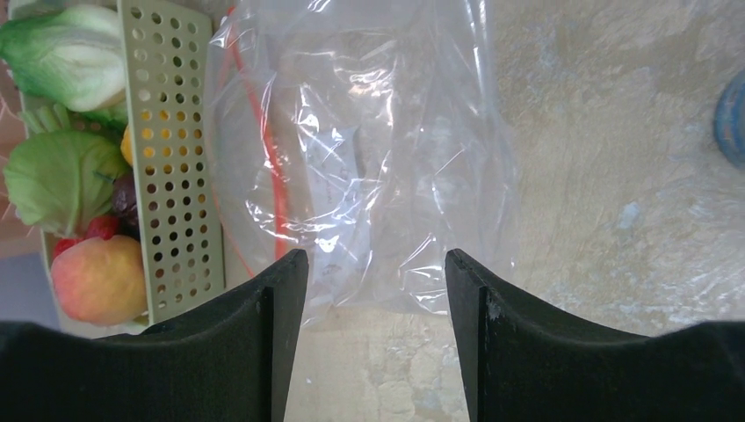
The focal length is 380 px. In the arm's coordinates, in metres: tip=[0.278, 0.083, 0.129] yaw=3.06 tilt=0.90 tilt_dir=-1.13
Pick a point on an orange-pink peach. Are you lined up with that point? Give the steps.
Orange-pink peach: at (97, 268)
Spot straight below the gripper: (473, 217)
Offset right in the image: about -0.262 m
Offset up in the image: about -0.047 m
Image right, in the arm's axes = (cos(yaw), sin(yaw)) = (cos(3.06), sin(3.06)) = (-0.997, 0.082)
Image up, in the arm's axes = (-sin(yaw), cos(yaw)) = (-0.082, -0.997)
Move = offset right * image right + offset up * image up = -0.262 * (-0.997, 0.082) + (-0.047) * (-0.082, -0.997) = (0.265, 0.025) m
Goal = tip + move = (0.278, 0.083) + (0.265, 0.025) = (0.543, 0.108) m
Distance to move = sqrt(0.265^2 + 0.025^2) = 0.266 m
Lined up (within 0.02 m)? 0.266 >= 0.02, so no
